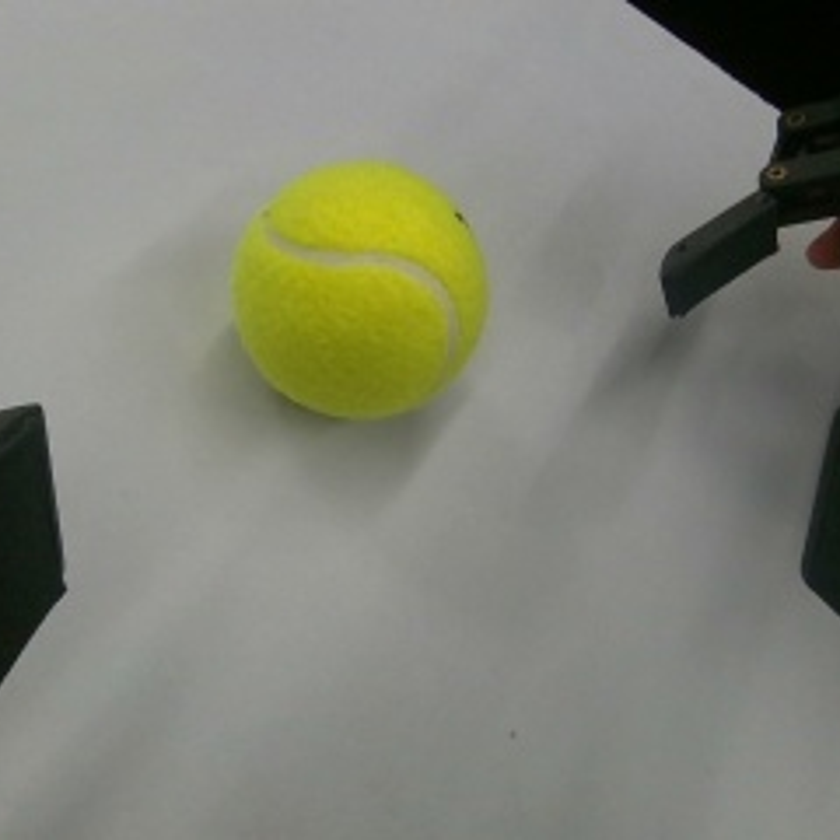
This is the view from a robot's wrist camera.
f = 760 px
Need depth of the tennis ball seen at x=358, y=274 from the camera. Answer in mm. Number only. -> 170
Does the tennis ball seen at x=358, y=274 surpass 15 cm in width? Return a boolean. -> false
